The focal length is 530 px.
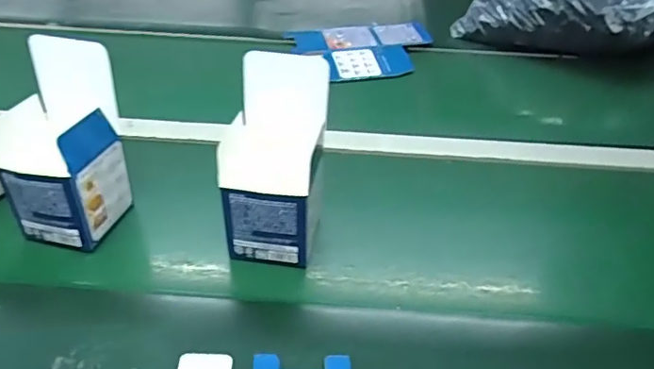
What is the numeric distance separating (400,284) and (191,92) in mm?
426

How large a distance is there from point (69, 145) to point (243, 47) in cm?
35.2

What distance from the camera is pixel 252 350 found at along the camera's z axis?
458 millimetres

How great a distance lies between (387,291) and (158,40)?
470mm

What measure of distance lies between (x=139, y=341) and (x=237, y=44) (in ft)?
1.50

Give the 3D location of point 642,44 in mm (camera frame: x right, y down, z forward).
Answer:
(458, -203, 782)

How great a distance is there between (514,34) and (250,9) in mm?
474

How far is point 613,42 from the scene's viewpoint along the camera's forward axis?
2.588 feet

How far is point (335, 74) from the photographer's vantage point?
79.7 centimetres

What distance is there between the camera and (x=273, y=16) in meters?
0.99

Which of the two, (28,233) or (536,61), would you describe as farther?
(536,61)

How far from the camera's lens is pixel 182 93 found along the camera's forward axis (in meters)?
0.76

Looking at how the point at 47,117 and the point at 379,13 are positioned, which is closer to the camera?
the point at 47,117

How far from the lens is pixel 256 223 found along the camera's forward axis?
0.50 meters

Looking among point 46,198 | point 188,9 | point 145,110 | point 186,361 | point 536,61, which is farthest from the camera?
point 188,9

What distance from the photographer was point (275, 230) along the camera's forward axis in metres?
0.50

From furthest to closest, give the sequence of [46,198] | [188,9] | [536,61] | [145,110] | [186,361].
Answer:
1. [188,9]
2. [536,61]
3. [145,110]
4. [46,198]
5. [186,361]

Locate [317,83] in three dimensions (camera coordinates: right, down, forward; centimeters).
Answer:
(-0.9, -9.0, 47.9)

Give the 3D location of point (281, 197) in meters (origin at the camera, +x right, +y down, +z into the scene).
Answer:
(-0.041, 0.012, 0.478)

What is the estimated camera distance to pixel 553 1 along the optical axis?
801 millimetres

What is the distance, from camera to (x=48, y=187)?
494 millimetres

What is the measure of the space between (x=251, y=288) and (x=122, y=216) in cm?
16.1
